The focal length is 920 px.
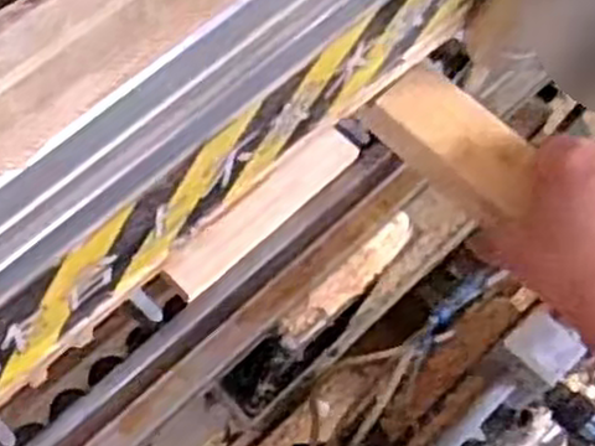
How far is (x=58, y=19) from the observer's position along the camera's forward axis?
24.2cm

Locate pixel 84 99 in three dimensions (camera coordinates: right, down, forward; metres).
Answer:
(-0.057, -0.033, 0.243)

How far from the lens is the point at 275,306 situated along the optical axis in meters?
0.642

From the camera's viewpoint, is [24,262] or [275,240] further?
[275,240]

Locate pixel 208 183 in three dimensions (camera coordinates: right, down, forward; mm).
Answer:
(-36, -16, 371)

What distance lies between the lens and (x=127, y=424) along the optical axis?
1.943ft

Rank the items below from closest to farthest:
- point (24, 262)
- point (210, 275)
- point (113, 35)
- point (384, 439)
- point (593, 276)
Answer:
point (113, 35)
point (24, 262)
point (593, 276)
point (210, 275)
point (384, 439)

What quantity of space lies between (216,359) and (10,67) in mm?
415

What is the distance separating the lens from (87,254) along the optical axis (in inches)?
12.69

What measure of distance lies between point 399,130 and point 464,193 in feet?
0.156

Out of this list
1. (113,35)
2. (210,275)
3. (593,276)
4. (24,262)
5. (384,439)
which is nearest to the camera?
(113,35)

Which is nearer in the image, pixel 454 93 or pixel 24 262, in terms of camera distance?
pixel 24 262

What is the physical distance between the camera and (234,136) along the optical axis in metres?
0.354

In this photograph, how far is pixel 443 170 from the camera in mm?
507

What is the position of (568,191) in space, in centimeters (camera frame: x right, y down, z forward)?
(12.2, -1.5, 44.7)

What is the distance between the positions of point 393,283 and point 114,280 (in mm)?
672

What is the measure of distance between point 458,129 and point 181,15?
0.926 feet

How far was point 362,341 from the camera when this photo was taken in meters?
1.030

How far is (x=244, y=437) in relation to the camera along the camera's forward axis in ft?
3.038

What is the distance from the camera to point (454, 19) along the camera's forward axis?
0.477 meters

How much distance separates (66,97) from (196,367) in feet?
1.309

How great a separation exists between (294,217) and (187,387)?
6.82 inches

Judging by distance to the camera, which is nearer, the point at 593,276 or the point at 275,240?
the point at 593,276
